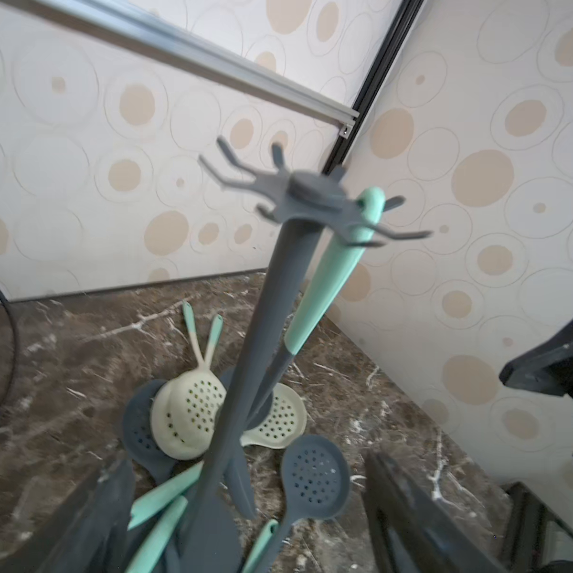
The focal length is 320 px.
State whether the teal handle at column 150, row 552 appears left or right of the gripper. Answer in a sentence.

The answer is left.

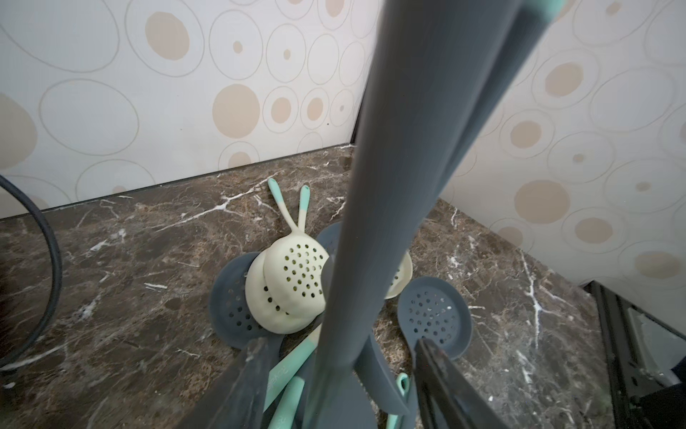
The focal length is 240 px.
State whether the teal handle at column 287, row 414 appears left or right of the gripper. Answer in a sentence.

The answer is left.

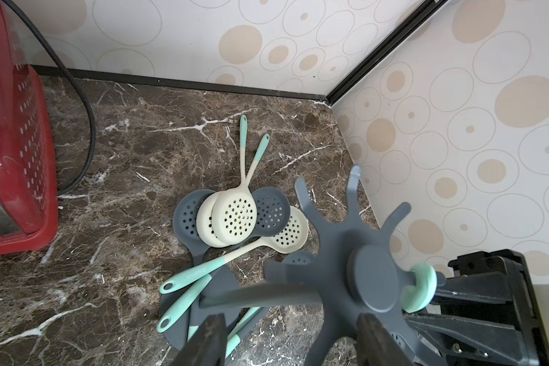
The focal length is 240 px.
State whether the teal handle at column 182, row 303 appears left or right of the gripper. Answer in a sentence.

The answer is left.

